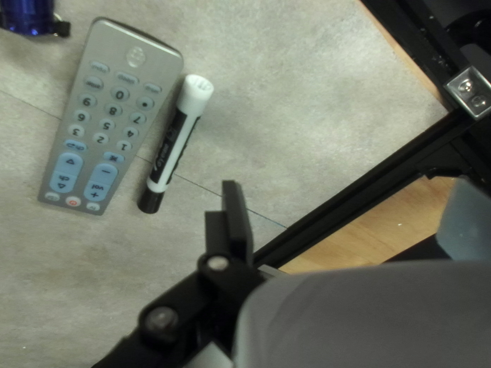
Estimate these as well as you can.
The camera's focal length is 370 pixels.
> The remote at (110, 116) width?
~1.9 in
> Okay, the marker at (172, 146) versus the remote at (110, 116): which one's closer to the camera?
the remote
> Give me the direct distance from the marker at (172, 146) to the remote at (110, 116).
~1.9 in
